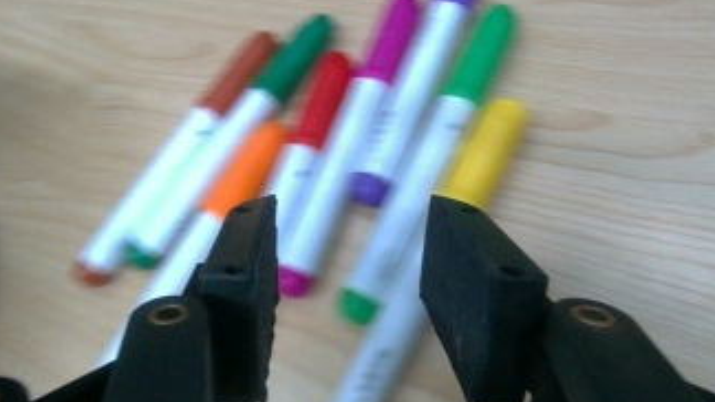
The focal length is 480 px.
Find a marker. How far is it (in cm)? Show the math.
Position in the image: (100, 259)
Opposite edges: (84, 281), (269, 33)
Span in the image = sqrt((269 - 84)**2 + (281 - 33)**2) = 309 px
Physical span ~ 13.3 cm
Distance = focal length * physical span / span in the image = 480 * 13.3 / 309 = 20.7 cm
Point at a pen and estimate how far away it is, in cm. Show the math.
Position in the image: (471, 78)
Opposite edges: (349, 316), (507, 8)
Span in the image = sqrt((507 - 349)**2 + (316 - 8)**2) = 346 px
Physical span ~ 13.2 cm
Distance = focal length * physical span / span in the image = 480 * 13.2 / 346 = 18.3 cm
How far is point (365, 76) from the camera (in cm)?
19.0
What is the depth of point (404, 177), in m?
0.17
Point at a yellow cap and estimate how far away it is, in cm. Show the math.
Position in the image: (471, 177)
Opposite edges: (466, 142), (507, 162)
Span in the image = sqrt((507 - 466)**2 + (162 - 142)**2) = 46 px
Physical span ~ 1.6 cm
Distance = focal length * physical span / span in the image = 480 * 1.6 / 46 = 16.7 cm
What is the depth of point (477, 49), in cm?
18.0
